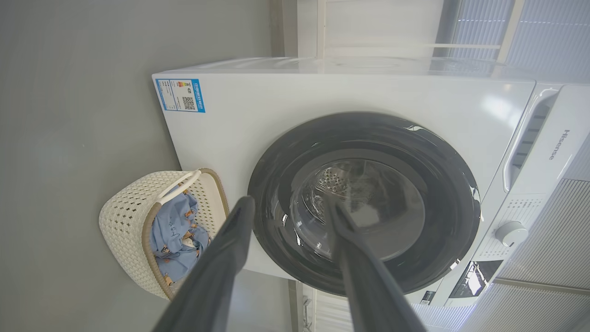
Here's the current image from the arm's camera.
Not the pixel distance, the real one: how far is the point at (263, 110) from the point at (463, 157) in inches? Just the number.
14.6
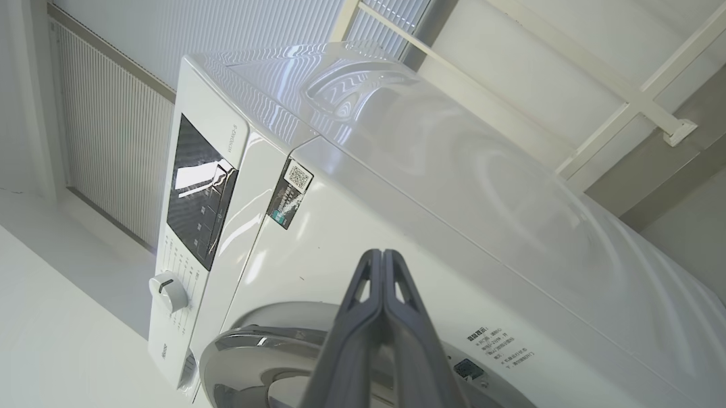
Not the pixel distance, the real one: how far is the point at (127, 304) from the point at (286, 163) in inches? Just the number.
75.1
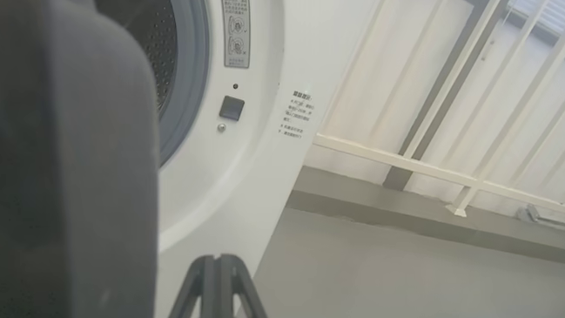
Not the pixel distance, the real one: how far is the point at (520, 110) from the point at (479, 118) in inches? Just the number.
5.6
